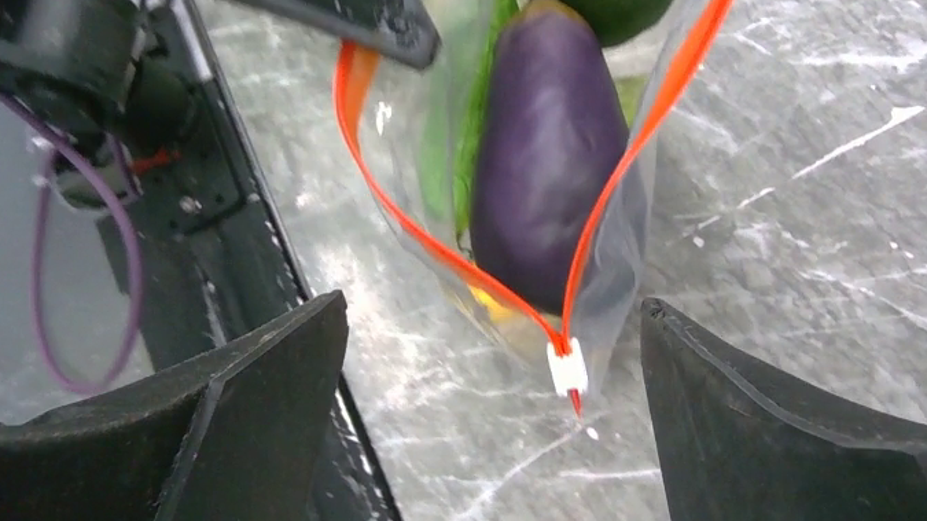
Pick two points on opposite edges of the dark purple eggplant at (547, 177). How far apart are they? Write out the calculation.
True span: about 12.0 cm
Edge pixels: (528, 301), (574, 12)
Span in pixels = sqrt((574 - 528)^2 + (301 - 12)^2) = 293 px
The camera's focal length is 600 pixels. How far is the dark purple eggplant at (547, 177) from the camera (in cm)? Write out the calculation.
Distance = focal length * true span / span in pixels = 600 * 12.0 / 293 = 24.6 cm
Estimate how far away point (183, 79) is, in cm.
46.8
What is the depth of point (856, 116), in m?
0.402
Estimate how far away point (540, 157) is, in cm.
22.7
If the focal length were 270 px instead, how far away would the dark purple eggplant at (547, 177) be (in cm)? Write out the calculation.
Distance = focal length * true span / span in pixels = 270 * 12.0 / 293 = 11.1 cm
